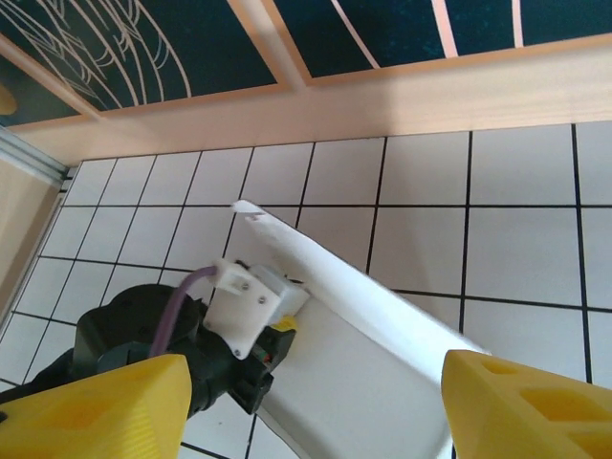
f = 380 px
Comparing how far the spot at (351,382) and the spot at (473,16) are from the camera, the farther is the spot at (351,382).
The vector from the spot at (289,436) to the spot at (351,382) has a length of 8.4cm.
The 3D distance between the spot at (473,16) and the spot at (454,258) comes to 22.1cm.
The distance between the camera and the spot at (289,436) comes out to 38.2cm.
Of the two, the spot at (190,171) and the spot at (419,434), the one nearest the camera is the spot at (419,434).
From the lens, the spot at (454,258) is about 38.9cm away.
